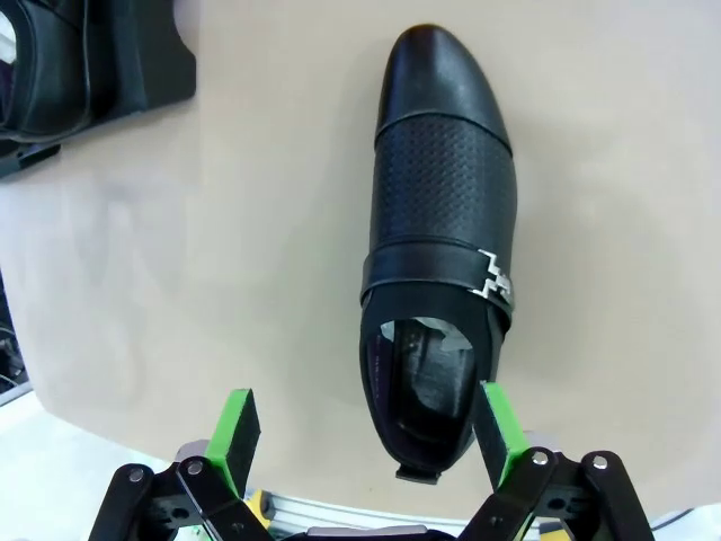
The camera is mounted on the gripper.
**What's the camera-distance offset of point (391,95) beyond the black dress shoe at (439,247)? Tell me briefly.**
Depth difference is 31 millimetres.

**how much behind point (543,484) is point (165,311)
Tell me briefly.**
Something like 284 millimetres.

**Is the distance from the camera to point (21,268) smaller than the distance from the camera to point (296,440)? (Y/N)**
N

